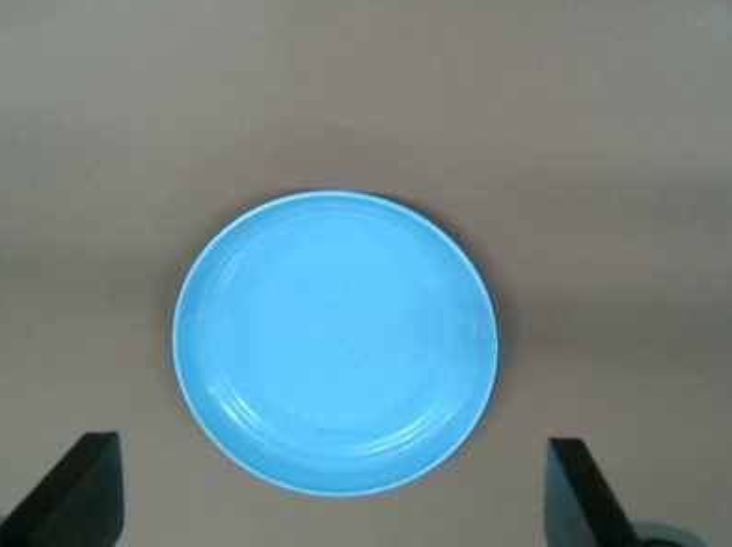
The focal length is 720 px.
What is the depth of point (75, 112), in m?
0.438
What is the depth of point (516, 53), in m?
0.421
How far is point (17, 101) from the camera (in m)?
0.439
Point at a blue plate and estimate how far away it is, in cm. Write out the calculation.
Position in the image: (336, 346)
Edges: (174, 344), (496, 344)
Apparent size = 496 - 174 = 322 px
Actual size ~ 19.8 cm
Depth = focal length * actual size / apparent size = 720 * 19.8 / 322 = 44.3 cm
